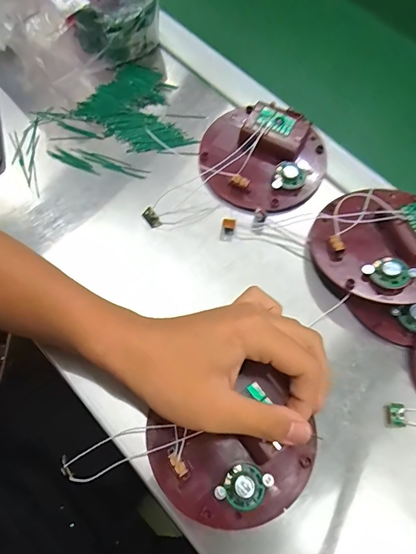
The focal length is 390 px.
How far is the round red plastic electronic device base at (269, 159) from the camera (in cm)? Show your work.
Endpoints: (198, 158), (326, 158)
Physical size: about 12.2 cm
Size in pixels = 326 - 198 = 128 px
Depth = focal length * physical size / size in pixels = 390 * 12.2 / 128 = 37.2 cm
